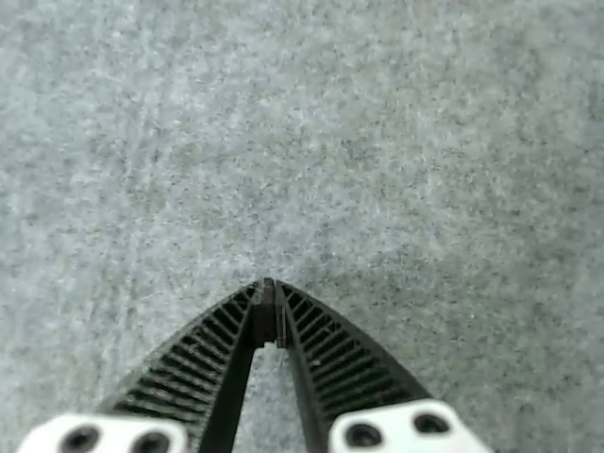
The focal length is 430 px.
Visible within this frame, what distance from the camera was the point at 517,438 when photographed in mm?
105

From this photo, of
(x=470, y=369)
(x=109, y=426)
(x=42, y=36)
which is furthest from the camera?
(x=42, y=36)

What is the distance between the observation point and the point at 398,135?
0.115m

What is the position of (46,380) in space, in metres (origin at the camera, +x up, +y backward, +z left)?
(-0.046, -0.123, 0.070)

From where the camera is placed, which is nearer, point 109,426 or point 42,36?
point 109,426

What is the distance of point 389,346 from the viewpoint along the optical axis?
0.364 feet

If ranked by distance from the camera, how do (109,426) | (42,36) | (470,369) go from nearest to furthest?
1. (109,426)
2. (470,369)
3. (42,36)

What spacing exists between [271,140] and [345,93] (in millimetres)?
24

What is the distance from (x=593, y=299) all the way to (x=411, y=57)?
0.251ft

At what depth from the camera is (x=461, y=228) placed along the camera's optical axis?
0.111 meters

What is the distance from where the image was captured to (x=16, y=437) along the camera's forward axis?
12.2 centimetres

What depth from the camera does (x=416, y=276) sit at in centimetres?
11.1

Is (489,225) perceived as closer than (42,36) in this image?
Yes

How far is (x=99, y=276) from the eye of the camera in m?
0.123

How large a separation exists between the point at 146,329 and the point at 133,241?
0.025 m

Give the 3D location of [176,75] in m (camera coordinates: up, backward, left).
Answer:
(0.042, -0.125, 0.033)

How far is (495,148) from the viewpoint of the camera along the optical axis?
11.1cm

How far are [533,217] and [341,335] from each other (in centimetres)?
5.9

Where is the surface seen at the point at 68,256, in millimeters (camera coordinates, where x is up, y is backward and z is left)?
(-10, -125, 65)

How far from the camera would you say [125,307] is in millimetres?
122

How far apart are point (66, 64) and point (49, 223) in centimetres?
4.8

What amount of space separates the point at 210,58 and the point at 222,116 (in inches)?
0.69
